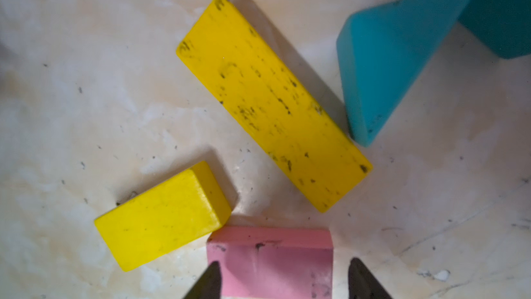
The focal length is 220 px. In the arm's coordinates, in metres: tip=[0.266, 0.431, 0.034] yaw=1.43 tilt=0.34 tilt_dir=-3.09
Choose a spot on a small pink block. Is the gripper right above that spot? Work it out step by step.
Small pink block: pixel (275, 263)
Going straight down, the gripper lands at: (281, 269)
Gap right in the picture: about -0.002 m
Gap up in the picture: about 0.003 m
Picture right, in the arm's axes = (cos(yaw), sin(yaw)) = (cos(1.43), sin(1.43)) = (0.140, 0.990)
Picture up, in the arm's axes = (-sin(yaw), cos(yaw)) = (-0.990, 0.140)
Move = gap right * picture right + gap up * picture up = -0.002 * (0.140, 0.990) + 0.003 * (-0.990, 0.140) = (-0.003, -0.002) m
Goal = tip + move = (0.266, 0.431) + (-0.003, -0.002) = (0.263, 0.429) m
Distance to move = sqrt((-0.003)^2 + (-0.002)^2) = 0.004 m
Lined up (within 0.02 m)? 0.004 < 0.02, so yes
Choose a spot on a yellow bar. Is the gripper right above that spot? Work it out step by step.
Yellow bar: pixel (223, 51)
Going straight down, the gripper lands at: (281, 269)
Gap right in the picture: about -0.024 m
Gap up in the picture: about 0.089 m
Picture right, in the arm's axes = (cos(yaw), sin(yaw)) = (cos(1.43), sin(1.43)) = (0.140, 0.990)
Picture up, in the arm's axes = (-sin(yaw), cos(yaw)) = (-0.990, 0.140)
Move = gap right * picture right + gap up * picture up = -0.024 * (0.140, 0.990) + 0.089 * (-0.990, 0.140) = (-0.091, -0.011) m
Goal = tip + move = (0.266, 0.431) + (-0.091, -0.011) = (0.175, 0.420) m
Distance to move = sqrt((-0.091)^2 + (-0.011)^2) = 0.092 m
Lined up (within 0.02 m)? 0.092 >= 0.02, so no
